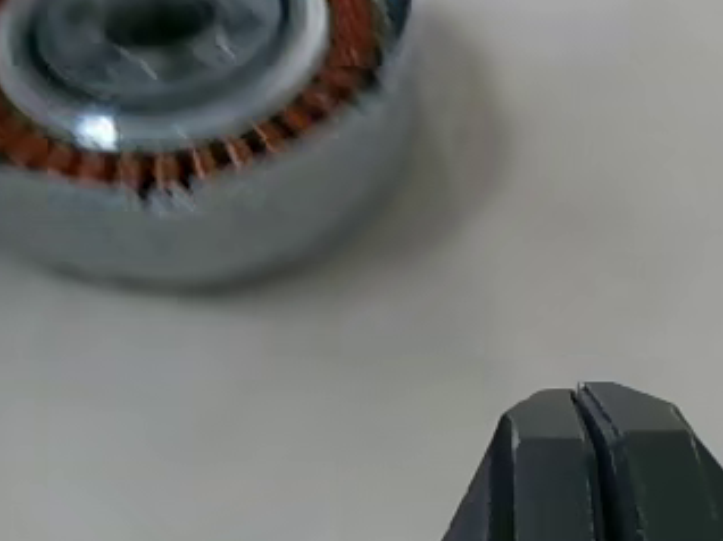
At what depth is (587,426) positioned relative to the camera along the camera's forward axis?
0.267ft

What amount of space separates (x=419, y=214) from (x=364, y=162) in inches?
0.64

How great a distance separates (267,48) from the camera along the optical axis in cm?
16.0

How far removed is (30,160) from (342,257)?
0.177 ft

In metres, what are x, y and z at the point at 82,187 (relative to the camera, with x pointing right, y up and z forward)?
(-0.044, 0.013, 0.149)

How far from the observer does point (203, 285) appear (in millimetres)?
166

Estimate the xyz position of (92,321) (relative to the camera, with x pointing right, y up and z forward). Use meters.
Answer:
(-0.047, -0.009, 0.163)

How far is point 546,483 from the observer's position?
71 mm

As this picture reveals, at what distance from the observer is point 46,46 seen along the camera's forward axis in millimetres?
165

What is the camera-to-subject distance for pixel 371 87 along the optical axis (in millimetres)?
157

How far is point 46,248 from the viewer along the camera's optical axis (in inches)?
6.44

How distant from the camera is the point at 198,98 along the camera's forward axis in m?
0.15

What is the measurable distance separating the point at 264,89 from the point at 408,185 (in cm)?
3.5

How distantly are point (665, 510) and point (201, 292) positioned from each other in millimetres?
113

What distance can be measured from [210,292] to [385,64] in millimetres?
51

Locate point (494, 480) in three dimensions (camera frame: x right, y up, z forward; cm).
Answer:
(1.1, -1.8, 7.6)

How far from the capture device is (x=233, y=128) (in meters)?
0.15
